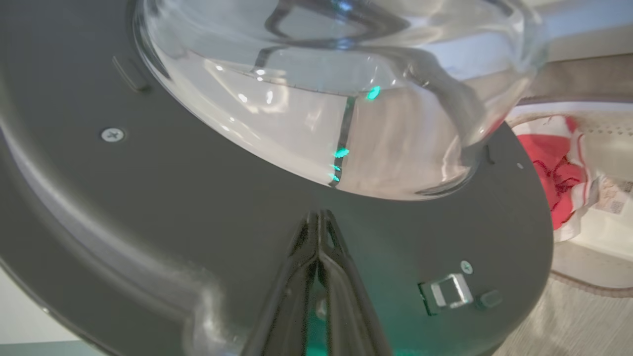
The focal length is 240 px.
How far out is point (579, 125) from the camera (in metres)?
0.340

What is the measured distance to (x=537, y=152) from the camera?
0.374 metres

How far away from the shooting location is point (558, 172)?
0.354m

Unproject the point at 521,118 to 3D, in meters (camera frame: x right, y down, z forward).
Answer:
(0.353, -0.102, 0.405)

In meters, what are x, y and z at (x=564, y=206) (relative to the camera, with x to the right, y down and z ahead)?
(0.383, 0.045, 0.358)

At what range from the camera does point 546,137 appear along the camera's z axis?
366mm

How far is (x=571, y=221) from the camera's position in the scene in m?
0.364

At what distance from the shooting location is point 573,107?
0.340 metres

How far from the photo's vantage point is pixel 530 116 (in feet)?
1.282

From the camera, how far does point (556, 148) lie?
356 mm

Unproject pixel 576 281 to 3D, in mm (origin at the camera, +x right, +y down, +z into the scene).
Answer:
(449, 178, 393)

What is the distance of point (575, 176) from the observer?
0.350m
